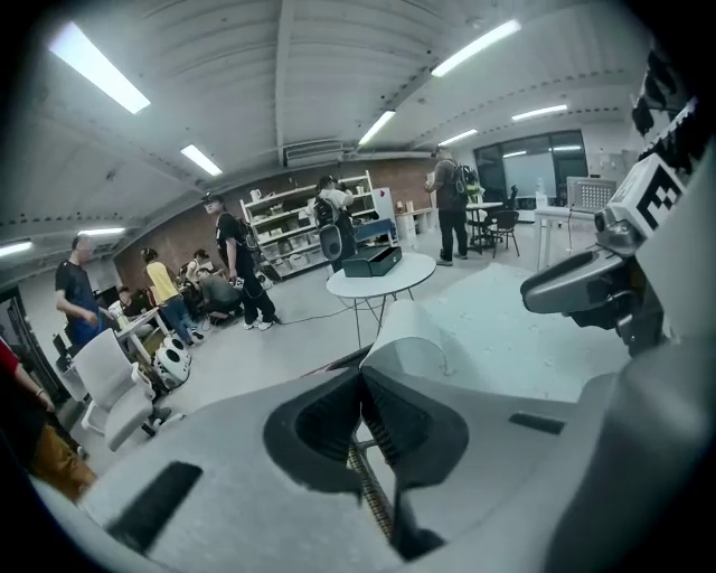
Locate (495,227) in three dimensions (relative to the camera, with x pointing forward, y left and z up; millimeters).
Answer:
(2062, -2062, 854)

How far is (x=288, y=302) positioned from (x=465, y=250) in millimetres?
2943

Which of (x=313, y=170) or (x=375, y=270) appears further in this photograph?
(x=313, y=170)

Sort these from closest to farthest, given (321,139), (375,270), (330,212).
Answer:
(375,270)
(330,212)
(321,139)

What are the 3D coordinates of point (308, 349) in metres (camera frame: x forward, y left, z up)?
(1.418, 0.444, -0.585)

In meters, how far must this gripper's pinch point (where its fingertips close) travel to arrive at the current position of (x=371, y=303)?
1.77

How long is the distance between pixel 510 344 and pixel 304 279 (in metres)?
3.49

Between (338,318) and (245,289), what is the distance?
3.547ft

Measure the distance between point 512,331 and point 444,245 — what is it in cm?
248.8

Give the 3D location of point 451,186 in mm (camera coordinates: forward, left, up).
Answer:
(1921, -1259, 1325)

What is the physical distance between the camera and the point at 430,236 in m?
4.40

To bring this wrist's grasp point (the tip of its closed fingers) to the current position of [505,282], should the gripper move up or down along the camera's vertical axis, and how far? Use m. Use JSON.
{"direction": "up", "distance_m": 0.059}

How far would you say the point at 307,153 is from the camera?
305.8cm

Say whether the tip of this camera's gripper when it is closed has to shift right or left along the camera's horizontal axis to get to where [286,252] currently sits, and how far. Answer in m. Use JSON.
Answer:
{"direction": "left", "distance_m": 1.602}

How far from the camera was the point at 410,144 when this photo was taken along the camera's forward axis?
4.07 m

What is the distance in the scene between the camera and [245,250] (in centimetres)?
157.2

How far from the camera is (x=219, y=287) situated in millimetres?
2125

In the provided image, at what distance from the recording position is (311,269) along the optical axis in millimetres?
4070

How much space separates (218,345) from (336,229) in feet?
6.92

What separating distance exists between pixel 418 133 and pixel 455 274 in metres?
4.23

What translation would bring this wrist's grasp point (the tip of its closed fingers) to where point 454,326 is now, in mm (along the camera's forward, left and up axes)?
(217, -199, -36)

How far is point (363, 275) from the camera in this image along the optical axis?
716 millimetres

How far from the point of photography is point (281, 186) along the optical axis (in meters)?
3.60

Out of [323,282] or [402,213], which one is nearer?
[323,282]

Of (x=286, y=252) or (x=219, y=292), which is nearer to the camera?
(x=219, y=292)

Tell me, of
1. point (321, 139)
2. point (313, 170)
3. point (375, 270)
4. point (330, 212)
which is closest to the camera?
point (375, 270)

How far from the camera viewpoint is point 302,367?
122.4 cm
